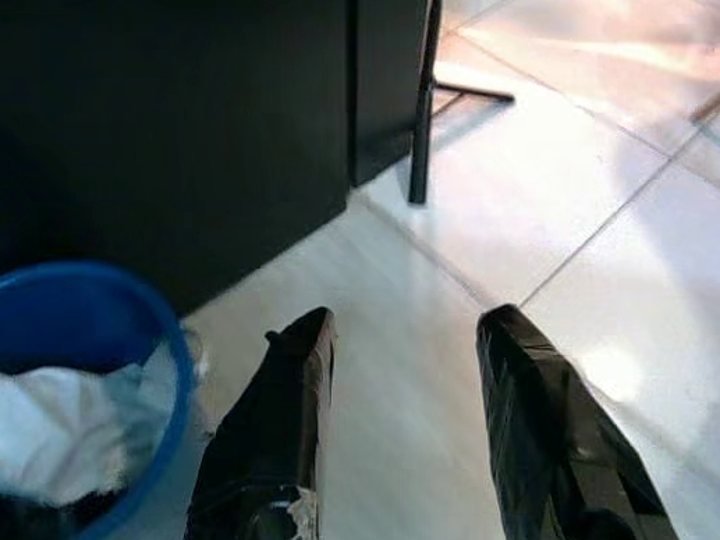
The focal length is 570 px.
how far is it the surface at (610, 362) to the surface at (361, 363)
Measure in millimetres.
About 358 mm.
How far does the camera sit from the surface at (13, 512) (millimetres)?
About 545 mm.
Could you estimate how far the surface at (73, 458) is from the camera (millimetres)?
About 509 mm.
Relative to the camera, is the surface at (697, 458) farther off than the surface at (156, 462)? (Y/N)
Y.
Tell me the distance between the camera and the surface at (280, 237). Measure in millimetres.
About 871 mm.
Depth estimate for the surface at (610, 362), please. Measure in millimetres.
About 818 mm.
